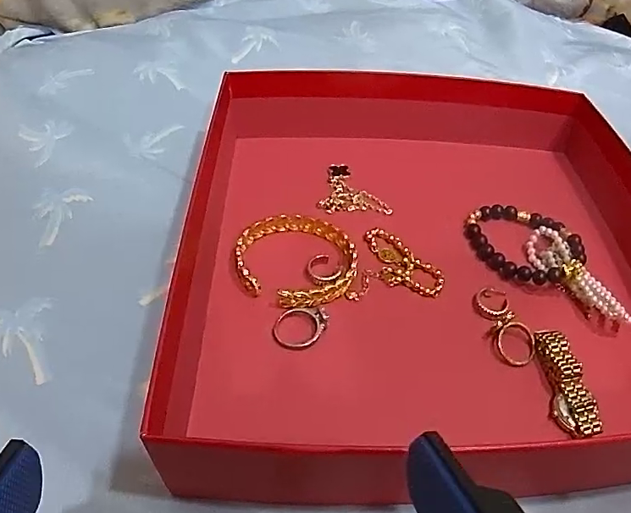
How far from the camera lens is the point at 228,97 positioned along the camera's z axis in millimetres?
308

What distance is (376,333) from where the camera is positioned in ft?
0.737

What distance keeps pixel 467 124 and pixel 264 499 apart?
0.867ft

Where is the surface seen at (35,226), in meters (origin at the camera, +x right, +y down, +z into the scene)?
(-0.160, -0.020, 0.270)

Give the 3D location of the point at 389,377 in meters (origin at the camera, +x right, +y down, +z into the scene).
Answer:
(0.031, 0.049, 0.209)

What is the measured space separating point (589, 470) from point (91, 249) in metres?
0.253

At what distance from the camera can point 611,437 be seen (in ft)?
0.454

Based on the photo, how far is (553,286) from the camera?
0.818 ft

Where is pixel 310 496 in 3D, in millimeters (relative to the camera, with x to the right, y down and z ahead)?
(0, 79, 161)

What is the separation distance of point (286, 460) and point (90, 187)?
0.226 m

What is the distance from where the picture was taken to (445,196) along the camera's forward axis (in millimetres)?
296

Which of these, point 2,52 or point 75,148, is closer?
point 75,148

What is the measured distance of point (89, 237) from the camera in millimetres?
265

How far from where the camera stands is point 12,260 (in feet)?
0.821

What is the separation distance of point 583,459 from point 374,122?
0.790 feet

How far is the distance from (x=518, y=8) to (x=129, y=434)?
19.42 inches

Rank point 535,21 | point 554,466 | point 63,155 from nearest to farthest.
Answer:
1. point 554,466
2. point 63,155
3. point 535,21

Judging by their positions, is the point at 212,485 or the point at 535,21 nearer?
the point at 212,485

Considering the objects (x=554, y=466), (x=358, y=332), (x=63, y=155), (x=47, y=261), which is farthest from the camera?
(x=63, y=155)

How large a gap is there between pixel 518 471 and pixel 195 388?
12.7 centimetres

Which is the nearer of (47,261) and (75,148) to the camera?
(47,261)

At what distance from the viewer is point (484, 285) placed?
248 millimetres

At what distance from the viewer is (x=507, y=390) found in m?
0.206
